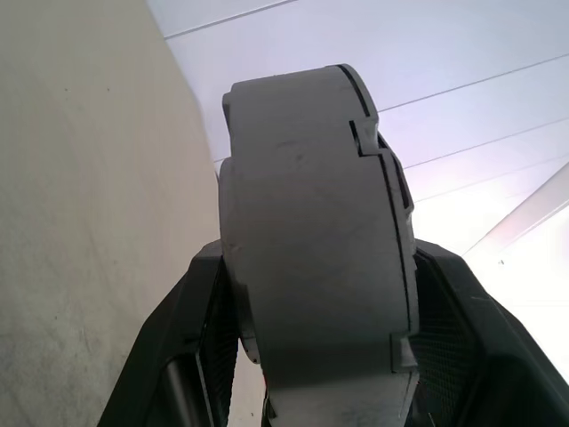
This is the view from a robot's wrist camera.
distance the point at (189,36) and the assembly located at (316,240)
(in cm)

approximately 56.5 centimetres

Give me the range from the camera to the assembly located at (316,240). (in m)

approximately 0.068 metres

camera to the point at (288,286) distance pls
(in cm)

approximately 6.7 centimetres

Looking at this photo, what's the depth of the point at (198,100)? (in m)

approximately 0.625 metres

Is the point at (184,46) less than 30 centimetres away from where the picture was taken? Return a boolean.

false

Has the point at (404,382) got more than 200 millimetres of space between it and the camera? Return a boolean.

false

